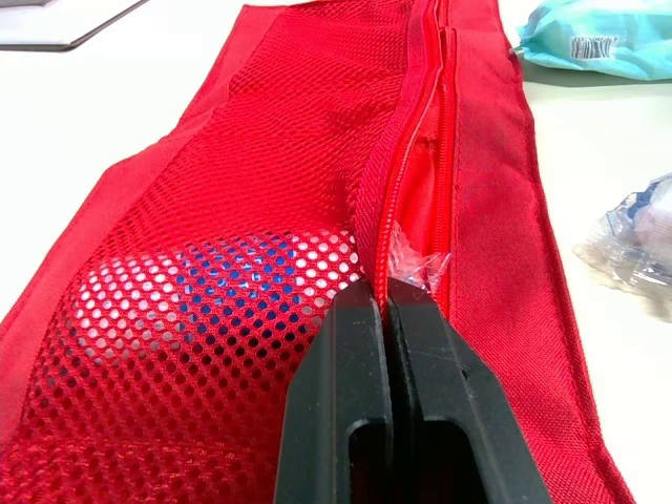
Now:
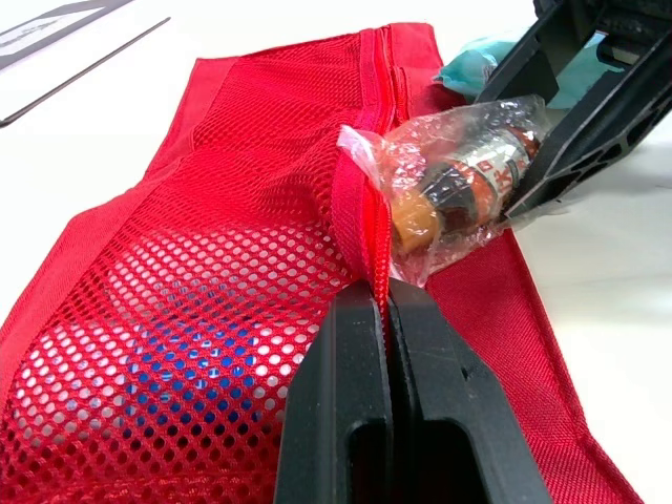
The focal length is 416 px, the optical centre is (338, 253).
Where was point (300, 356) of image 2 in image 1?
hidden
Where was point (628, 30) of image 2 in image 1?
out of view
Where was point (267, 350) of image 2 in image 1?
hidden
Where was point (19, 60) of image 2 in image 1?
out of view
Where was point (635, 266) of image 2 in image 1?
out of view
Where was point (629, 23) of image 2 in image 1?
out of view
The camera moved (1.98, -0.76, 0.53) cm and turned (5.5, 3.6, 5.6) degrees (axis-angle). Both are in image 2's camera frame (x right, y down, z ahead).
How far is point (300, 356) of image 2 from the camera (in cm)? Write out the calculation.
Same point in image 1: hidden, so can't triangulate
Estimated depth: about 9.7 cm
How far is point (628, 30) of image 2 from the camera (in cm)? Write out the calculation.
Same point in image 1: out of view, so can't triangulate
Estimated depth: about 14.1 cm
